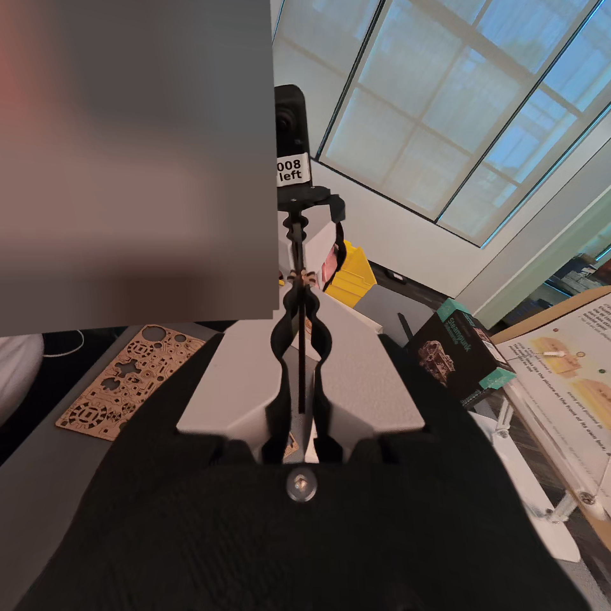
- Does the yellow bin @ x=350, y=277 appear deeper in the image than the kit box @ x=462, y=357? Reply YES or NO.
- YES
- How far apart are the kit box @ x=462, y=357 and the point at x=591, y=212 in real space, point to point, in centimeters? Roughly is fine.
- 351 cm
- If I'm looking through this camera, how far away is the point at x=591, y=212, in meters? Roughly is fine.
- Around 2.57 m.
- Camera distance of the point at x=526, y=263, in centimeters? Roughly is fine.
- 280 cm, roughly.
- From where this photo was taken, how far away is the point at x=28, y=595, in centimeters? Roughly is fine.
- It's 4 cm away.
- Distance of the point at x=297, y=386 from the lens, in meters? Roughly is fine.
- Depth: 0.42 m.
